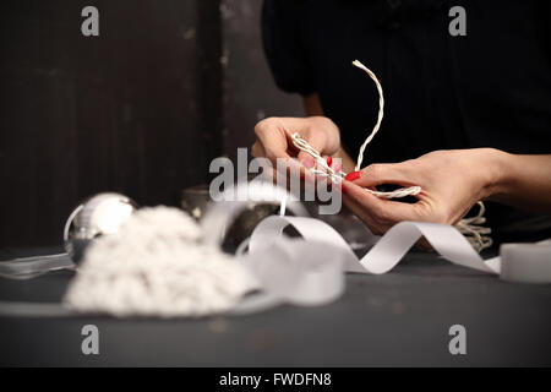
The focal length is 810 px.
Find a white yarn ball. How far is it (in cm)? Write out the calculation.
Pixel: (156, 270)
Endpoints: (77, 273), (244, 268)
Apparent size = √((244 - 77)² + (273 - 268)²) = 167 px
Physical size ≈ 11.5 cm
Distance from the camera = focal length · physical size / apparent size = 810 · 11.5 / 167 = 55.8 cm
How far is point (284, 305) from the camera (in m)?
0.589
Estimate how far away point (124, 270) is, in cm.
55.7
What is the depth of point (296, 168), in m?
0.784
